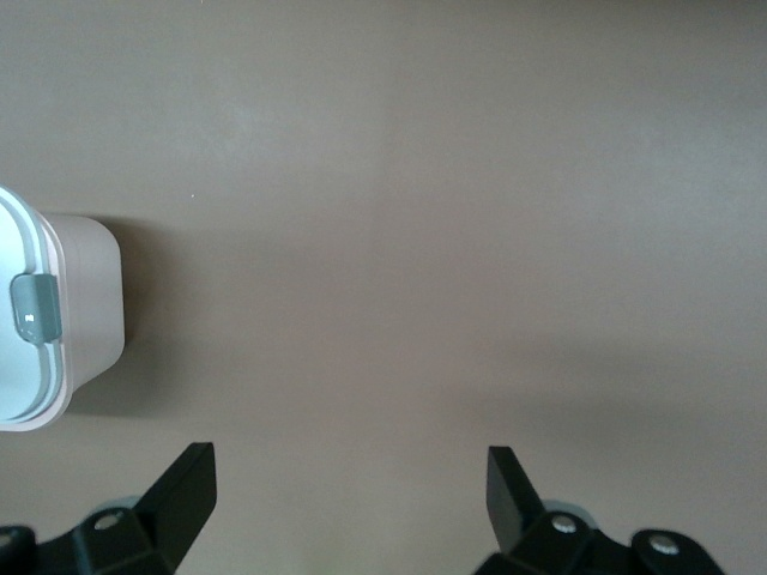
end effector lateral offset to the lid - 11.6 in left
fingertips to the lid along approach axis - 9.4 in
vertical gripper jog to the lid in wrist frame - 0.3 in up
